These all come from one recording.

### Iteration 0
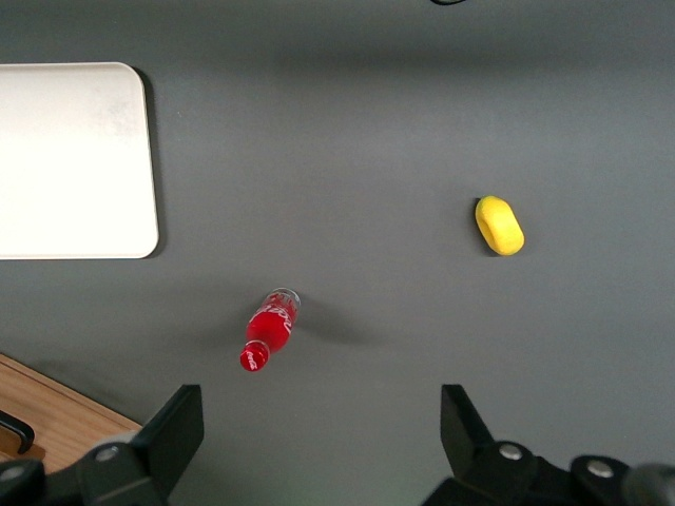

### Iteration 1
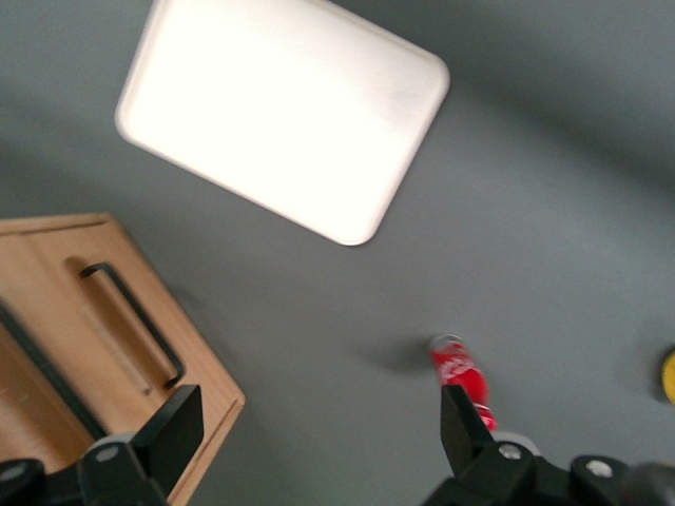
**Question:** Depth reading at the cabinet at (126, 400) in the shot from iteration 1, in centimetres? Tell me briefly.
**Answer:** 41.1 centimeters, roughly.


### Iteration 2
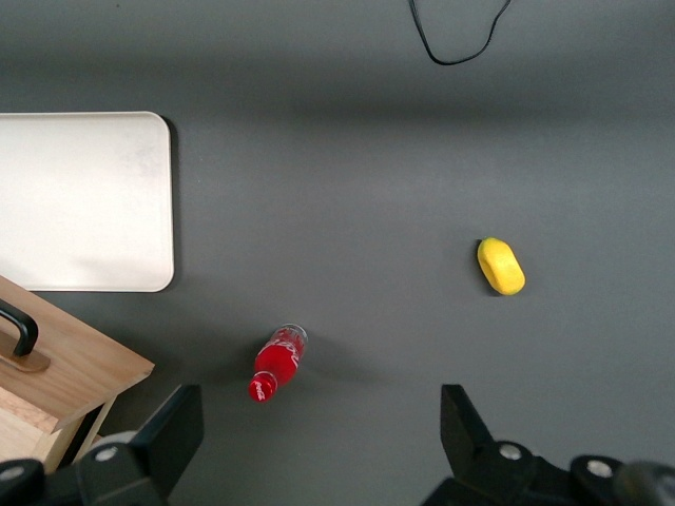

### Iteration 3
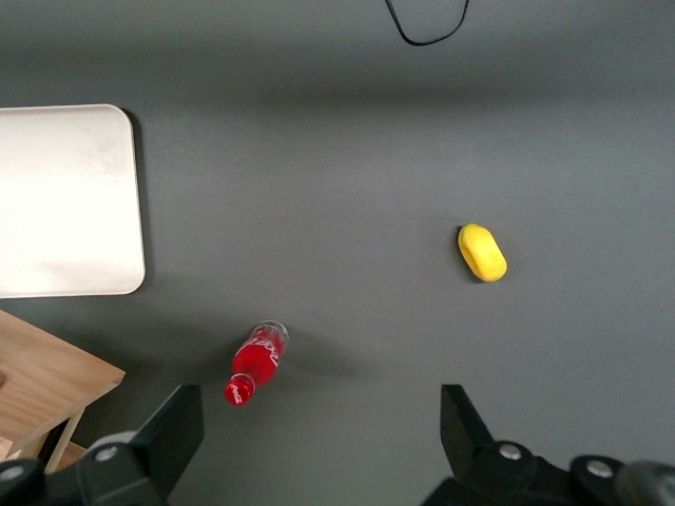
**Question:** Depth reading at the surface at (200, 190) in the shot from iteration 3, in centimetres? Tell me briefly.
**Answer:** About 58.2 centimeters from the camera.

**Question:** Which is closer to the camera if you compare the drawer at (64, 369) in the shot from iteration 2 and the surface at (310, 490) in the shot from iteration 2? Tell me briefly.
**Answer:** Going with the drawer at (64, 369) in the shot from iteration 2.

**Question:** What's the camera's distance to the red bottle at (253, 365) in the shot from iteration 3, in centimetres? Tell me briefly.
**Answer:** It's about 46.5 centimeters away.

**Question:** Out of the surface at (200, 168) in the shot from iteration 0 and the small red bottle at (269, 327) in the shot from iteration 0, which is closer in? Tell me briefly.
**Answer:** That's the small red bottle at (269, 327) in the shot from iteration 0.

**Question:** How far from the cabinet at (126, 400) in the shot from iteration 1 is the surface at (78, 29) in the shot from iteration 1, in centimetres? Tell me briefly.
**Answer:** Looks like 48.4 centimeters.

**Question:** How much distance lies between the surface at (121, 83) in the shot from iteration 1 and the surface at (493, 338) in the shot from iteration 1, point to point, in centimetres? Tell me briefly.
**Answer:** ~62.7 centimeters

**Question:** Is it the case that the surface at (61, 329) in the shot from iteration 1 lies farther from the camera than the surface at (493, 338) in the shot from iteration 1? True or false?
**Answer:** False

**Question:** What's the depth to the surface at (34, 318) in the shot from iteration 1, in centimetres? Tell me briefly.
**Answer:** Around 37.6 centimeters.

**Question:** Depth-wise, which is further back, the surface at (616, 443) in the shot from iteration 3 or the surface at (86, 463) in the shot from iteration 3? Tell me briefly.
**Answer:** The surface at (616, 443) in the shot from iteration 3, I'd say.

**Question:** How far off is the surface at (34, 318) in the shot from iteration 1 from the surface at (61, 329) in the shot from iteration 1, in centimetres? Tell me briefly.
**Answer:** ~2.6 centimeters

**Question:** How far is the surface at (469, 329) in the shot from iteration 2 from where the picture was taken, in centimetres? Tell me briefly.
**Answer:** The camera is 61.3 centimeters from the surface at (469, 329) in the shot from iteration 2.

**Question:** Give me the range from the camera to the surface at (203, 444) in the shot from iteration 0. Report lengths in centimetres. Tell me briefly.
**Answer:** 65.7 centimeters.

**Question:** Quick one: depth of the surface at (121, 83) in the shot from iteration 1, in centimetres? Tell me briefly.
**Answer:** It's 54.4 centimeters away.

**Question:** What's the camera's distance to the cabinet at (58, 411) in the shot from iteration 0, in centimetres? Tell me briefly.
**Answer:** Estimated at 59.4 centimeters.

